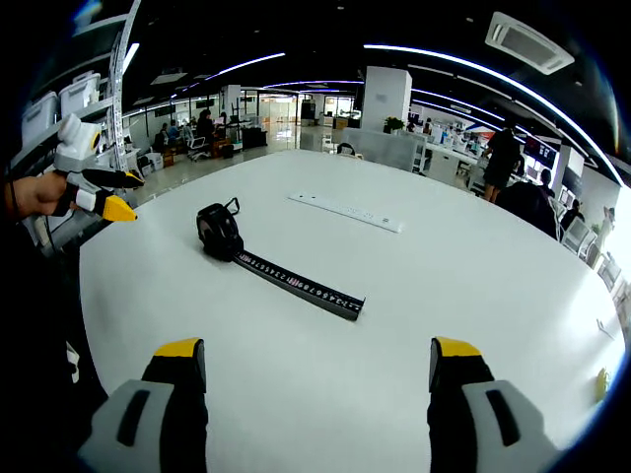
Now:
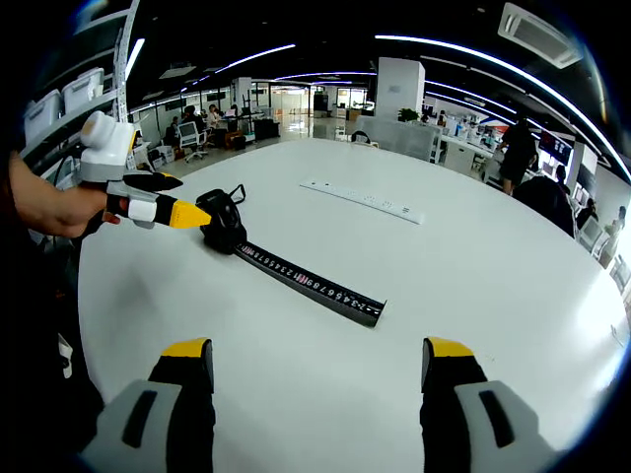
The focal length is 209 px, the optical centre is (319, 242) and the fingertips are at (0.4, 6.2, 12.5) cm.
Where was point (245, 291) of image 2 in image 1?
[241, 294]
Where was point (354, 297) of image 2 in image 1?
[338, 296]
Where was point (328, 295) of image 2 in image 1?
[317, 294]
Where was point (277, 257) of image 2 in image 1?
[271, 263]
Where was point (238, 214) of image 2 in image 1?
[236, 226]
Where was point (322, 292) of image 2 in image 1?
[311, 292]
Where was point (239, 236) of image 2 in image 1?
[237, 245]
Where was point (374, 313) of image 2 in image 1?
[355, 309]
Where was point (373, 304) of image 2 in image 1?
[354, 302]
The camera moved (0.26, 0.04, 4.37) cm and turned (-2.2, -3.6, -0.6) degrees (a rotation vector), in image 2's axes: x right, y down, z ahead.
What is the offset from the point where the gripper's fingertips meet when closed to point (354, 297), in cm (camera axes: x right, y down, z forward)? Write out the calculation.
In image 1: (338, 296)
Lens distortion: small
Corrected for the turn = (338, 296) rotated by (2.2, 3.6, 0.6) degrees = (351, 288)
Parallax in y = 288 - 297 = -9 px, too small to triangulate
Estimated depth: about 22.5 cm
Right of the camera: about 3.9 cm
Down from the camera: about 6.1 cm
Offset = (right, down, depth) - fingertips = (3.9, 6.1, 22.5) - (0.4, 6.2, 12.5) = (3.5, -0.1, 10.0) cm
If I closed now, would that point be between the fingertips? no
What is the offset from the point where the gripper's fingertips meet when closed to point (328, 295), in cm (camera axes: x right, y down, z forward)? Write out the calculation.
In image 1: (317, 294)
Lens distortion: small
Corrected for the turn = (317, 294) rotated by (2.2, 3.6, 0.6) degrees = (330, 286)
Parallax in y = 286 - 295 = -9 px, too small to triangulate
Estimated depth: about 23.1 cm
Right of the camera = (x - centre x) * depth / focal length = (328 - 319) * 23.1 / 209 = 1.0 cm
Down from the camera = (y - centre y) * depth / focal length = (295 - 242) * 23.1 / 209 = 5.9 cm
Offset = (right, down, depth) - fingertips = (1.0, 5.9, 23.1) - (0.4, 6.2, 12.5) = (0.6, -0.3, 10.6) cm
If I closed now, would that point be between the fingertips? no
